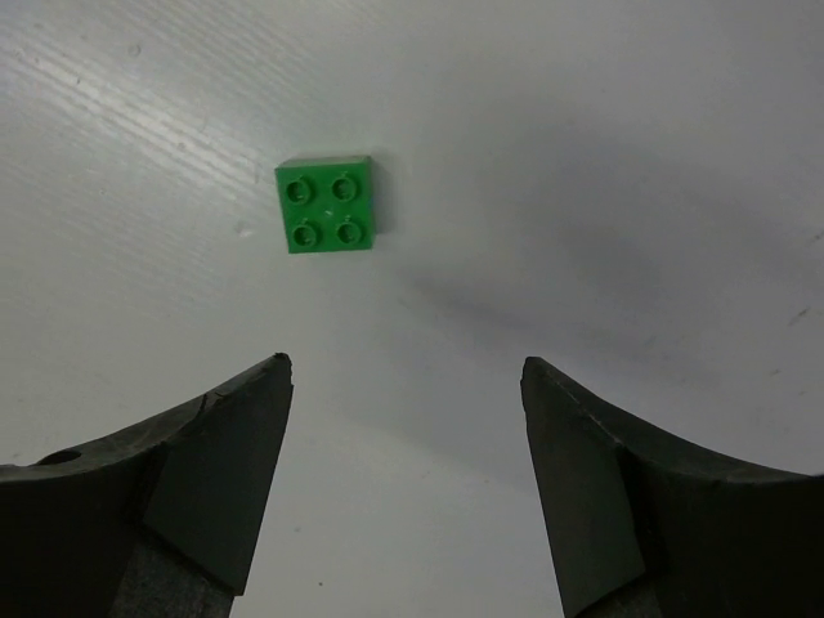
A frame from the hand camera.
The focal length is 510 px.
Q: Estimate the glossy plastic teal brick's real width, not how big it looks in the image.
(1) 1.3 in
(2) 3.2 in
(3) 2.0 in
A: 1
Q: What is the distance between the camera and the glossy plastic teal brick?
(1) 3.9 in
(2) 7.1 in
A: 2
